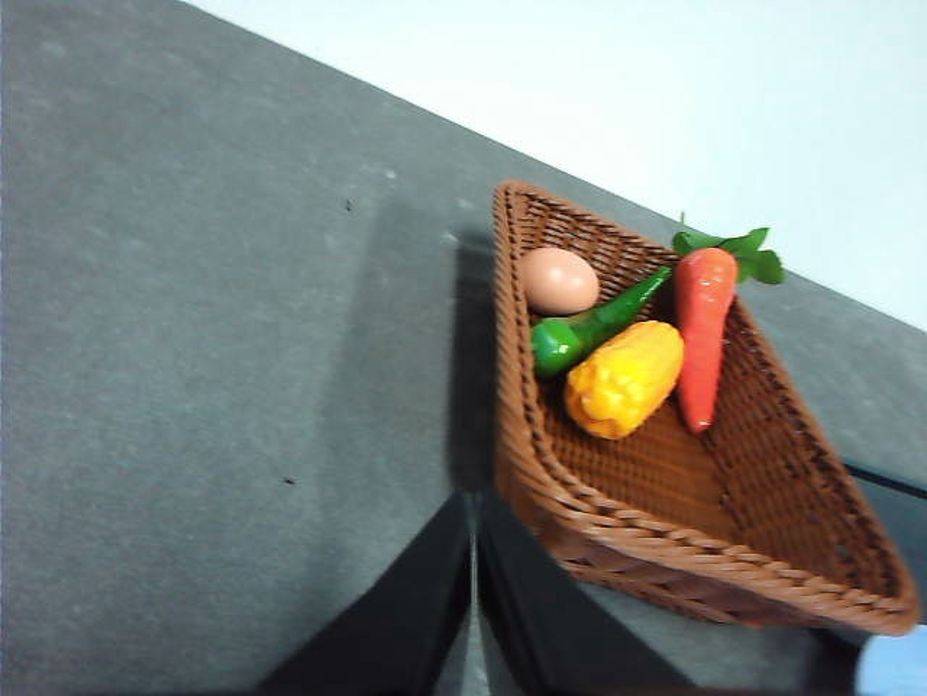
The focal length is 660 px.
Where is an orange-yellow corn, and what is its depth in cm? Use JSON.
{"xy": [626, 377], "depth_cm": 32.8}
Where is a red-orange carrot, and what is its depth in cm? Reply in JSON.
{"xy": [706, 331], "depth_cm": 43.1}
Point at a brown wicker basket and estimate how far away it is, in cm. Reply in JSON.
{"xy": [652, 480], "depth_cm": 35.4}
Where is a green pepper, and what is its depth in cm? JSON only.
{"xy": [587, 328], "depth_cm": 38.6}
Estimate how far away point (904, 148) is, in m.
0.765
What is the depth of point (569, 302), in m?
0.423
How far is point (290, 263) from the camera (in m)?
0.381
